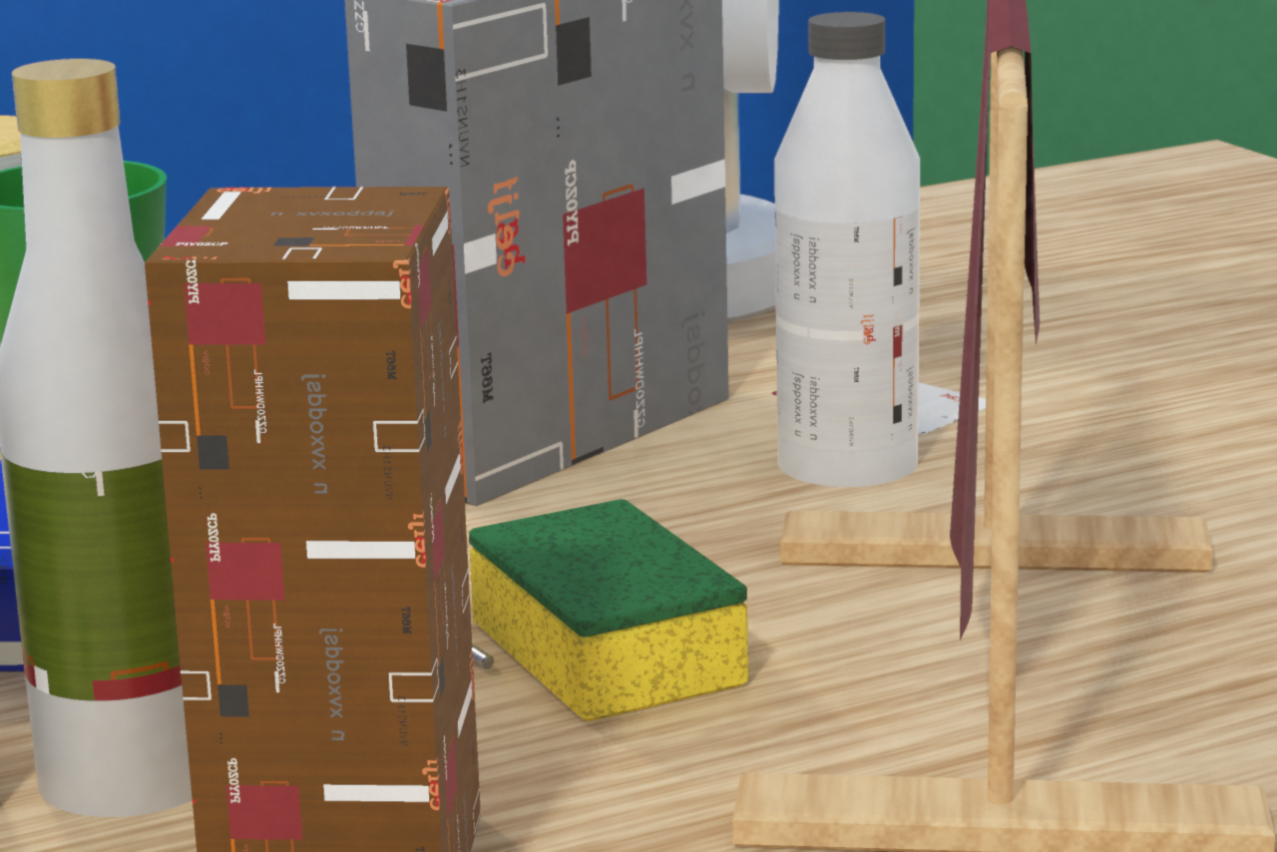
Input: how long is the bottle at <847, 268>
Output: Approximately 190 millimetres.
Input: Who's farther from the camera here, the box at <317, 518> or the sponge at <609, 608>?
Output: The sponge.
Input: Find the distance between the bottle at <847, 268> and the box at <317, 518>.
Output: Approximately 395 millimetres.
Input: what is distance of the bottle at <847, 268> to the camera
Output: Approximately 1097 millimetres.
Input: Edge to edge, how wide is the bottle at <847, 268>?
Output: Approximately 57 millimetres.
